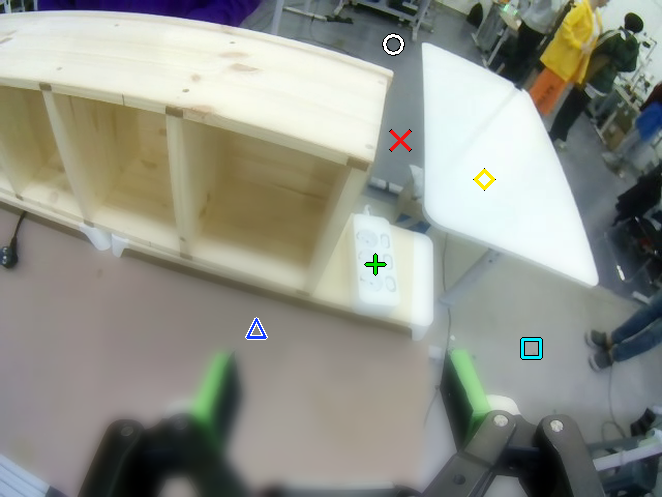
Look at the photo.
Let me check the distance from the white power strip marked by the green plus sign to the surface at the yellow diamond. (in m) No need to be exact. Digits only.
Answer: 0.6
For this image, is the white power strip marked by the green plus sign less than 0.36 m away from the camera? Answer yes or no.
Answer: no
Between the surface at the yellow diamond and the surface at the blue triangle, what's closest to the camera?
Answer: surface at the blue triangle
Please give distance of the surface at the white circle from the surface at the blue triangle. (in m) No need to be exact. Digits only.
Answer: 4.1
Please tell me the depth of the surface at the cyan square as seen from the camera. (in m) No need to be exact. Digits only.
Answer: 1.8
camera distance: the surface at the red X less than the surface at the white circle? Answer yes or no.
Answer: yes
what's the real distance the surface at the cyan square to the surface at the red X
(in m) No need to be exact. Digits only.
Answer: 1.7
